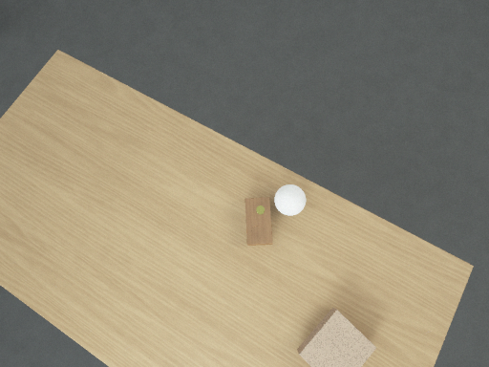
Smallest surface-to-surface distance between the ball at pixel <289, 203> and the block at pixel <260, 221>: 1.1 centimetres
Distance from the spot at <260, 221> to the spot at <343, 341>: 30.2 centimetres
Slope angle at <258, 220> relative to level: 1 degree
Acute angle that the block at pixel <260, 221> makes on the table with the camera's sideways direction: 87 degrees
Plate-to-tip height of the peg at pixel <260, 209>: 0.8 centimetres
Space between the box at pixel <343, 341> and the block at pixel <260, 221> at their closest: 19.2 centimetres
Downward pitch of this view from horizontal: 74 degrees
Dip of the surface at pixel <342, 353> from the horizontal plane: 0 degrees
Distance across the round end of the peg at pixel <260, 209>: 2.0 centimetres
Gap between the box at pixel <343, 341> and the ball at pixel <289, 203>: 22.0 centimetres
